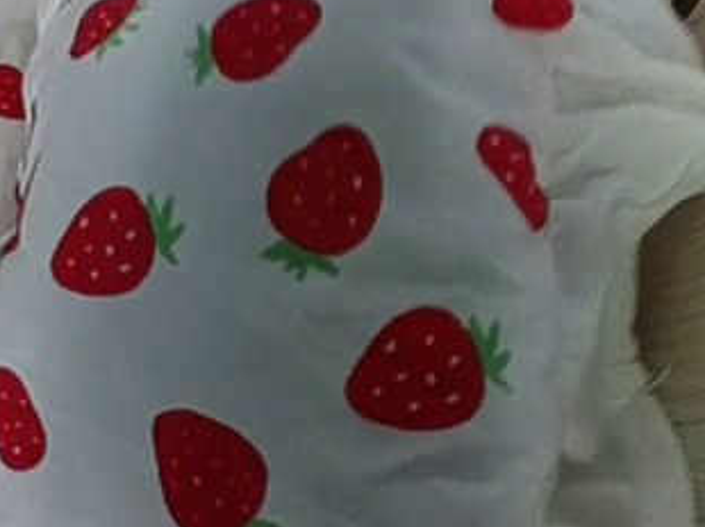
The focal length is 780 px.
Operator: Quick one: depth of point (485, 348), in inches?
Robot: ~3.9 inches
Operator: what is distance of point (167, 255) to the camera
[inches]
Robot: ~4.2 inches
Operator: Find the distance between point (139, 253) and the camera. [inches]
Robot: ~4.2 inches
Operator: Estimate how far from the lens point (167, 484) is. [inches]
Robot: ~4.0 inches
